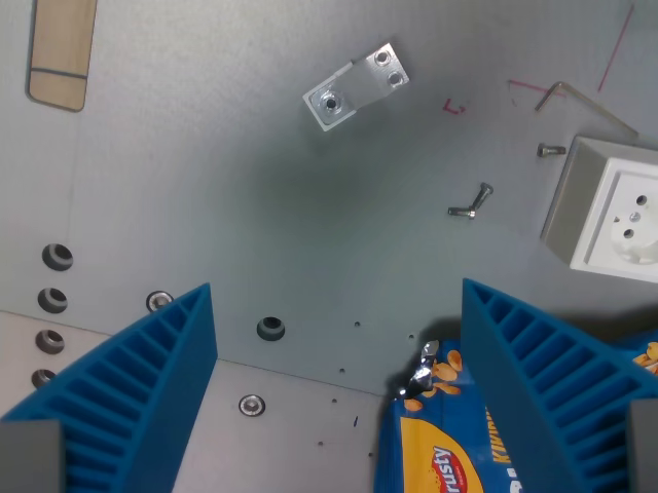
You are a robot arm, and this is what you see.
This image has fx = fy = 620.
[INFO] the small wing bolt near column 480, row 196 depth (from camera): 331 millimeters
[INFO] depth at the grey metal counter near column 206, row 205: 330 millimeters
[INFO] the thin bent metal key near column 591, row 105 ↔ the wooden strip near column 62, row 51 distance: 257 millimeters
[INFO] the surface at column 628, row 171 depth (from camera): 284 millimeters
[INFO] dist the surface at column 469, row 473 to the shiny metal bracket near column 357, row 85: 231 millimeters
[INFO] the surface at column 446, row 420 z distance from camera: 354 millimeters
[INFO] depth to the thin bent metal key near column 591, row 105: 312 millimeters
